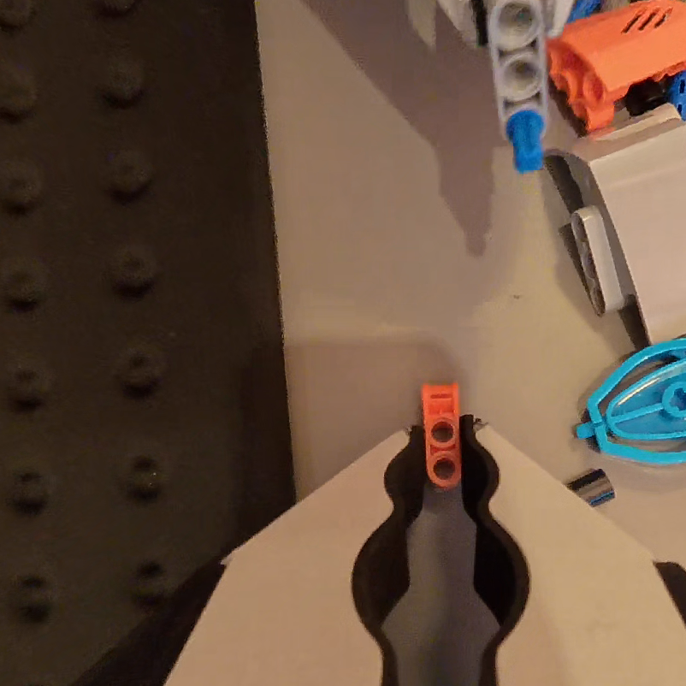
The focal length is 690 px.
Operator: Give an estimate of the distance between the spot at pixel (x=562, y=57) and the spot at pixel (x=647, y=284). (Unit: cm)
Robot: 5.8
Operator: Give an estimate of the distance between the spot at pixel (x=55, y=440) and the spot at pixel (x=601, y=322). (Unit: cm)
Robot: 12.1
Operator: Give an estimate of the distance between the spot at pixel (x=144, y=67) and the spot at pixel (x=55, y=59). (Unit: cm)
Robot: 2.0
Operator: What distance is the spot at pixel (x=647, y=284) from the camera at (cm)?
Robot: 14.4
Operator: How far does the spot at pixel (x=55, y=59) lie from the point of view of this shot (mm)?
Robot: 180
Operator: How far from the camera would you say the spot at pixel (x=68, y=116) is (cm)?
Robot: 17.5
